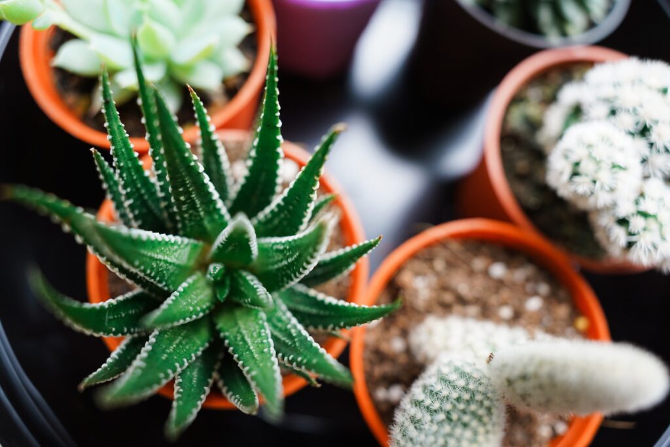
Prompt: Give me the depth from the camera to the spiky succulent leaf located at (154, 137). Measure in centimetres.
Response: approximately 17.6 cm

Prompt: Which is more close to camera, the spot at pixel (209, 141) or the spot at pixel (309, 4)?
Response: the spot at pixel (209, 141)

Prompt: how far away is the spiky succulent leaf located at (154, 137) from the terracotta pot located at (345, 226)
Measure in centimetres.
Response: approximately 7.1 cm

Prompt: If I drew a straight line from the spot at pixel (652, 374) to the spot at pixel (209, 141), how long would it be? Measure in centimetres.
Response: approximately 9.7 cm

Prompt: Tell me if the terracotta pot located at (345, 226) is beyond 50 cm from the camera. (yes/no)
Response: no

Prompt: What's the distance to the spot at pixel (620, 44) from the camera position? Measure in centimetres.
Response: approximately 28.8 cm

